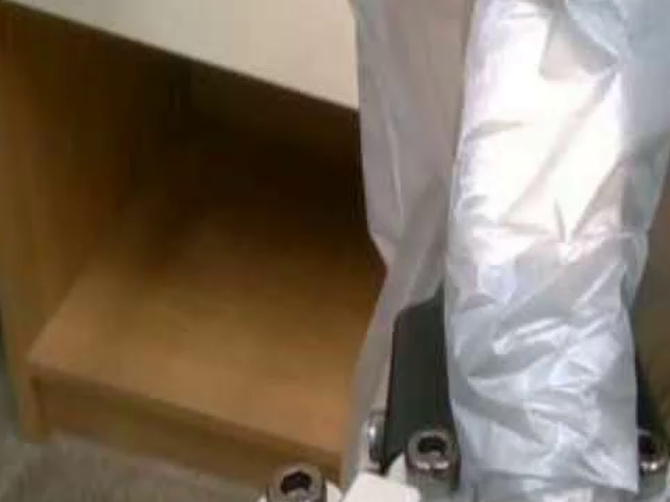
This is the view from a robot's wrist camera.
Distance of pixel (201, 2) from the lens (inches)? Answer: About 13.9 inches.
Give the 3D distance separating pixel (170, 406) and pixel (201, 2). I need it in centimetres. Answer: About 23.6 centimetres.
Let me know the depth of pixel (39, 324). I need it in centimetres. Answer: About 52.0 centimetres.
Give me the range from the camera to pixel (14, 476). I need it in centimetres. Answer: About 52.6 centimetres.
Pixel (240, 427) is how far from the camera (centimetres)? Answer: About 49.6 centimetres.
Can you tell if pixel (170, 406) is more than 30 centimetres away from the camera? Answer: Yes.
